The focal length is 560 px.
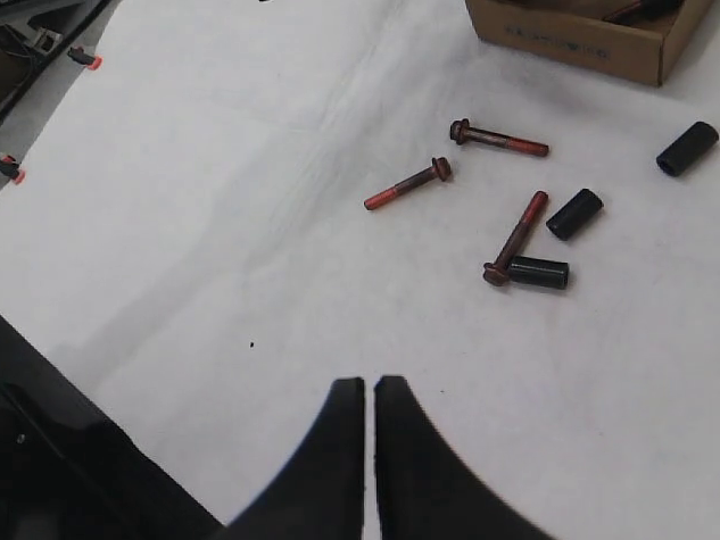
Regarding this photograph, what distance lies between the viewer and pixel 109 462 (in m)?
0.49

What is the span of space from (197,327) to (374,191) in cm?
19.7

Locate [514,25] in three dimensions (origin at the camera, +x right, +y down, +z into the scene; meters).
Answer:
(0.116, -0.183, 0.412)

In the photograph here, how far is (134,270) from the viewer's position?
0.55m

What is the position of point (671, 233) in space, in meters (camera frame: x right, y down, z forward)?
(0.195, -0.023, 0.350)

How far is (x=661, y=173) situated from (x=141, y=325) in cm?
44.5

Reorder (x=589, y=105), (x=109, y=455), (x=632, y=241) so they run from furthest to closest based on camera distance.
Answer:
(x=109, y=455) → (x=589, y=105) → (x=632, y=241)

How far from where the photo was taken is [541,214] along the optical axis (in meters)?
0.39

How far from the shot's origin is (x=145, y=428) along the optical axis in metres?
0.48

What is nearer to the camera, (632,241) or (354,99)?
(632,241)

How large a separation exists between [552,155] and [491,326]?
0.435 ft

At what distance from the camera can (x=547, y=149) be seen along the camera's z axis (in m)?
0.40

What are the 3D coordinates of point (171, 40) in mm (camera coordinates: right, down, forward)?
(-221, -269, 648)

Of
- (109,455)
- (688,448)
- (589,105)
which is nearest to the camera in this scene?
(688,448)

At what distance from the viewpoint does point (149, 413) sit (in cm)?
48.7

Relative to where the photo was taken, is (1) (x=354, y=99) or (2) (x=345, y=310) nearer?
(2) (x=345, y=310)

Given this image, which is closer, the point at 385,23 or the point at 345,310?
the point at 345,310

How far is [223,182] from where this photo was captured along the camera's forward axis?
0.54m

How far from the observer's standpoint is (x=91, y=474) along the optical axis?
19.36 inches

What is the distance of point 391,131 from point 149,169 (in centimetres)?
27.8

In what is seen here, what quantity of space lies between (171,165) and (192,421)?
266 mm

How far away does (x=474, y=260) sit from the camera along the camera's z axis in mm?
402

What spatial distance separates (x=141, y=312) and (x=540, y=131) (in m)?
0.39
